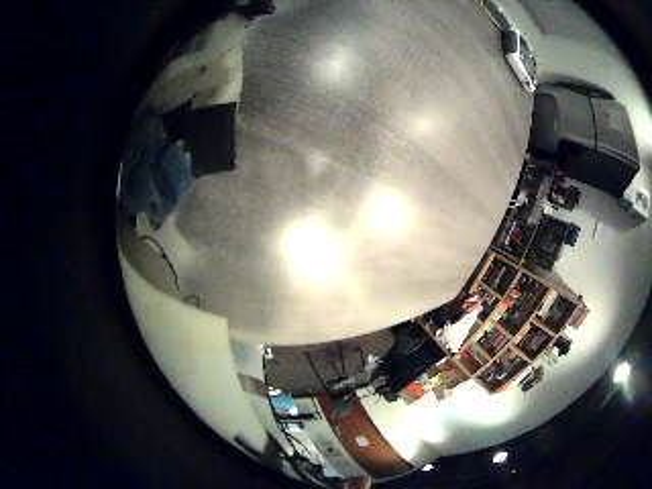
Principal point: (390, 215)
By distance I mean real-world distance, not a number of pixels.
The vector from pixel (504, 129) to pixel (485, 329) has a length of 202.6 cm.
The distance between the camera and pixel (504, 129) comes out to 26.7 cm.
Pixel (379, 92) lies at a distance from pixel (439, 298) of about 43.3 cm.
Pixel (439, 298) lies at roughly 35.8 cm from the camera.
Along the camera's viewing axis, pixel (485, 329) is 132.1 cm out.
The actual distance between pixel (320, 341) and pixel (457, 174) is close to 37.7 cm.
Between pixel (320, 341) and pixel (516, 278), the one lying at greater depth is pixel (516, 278).
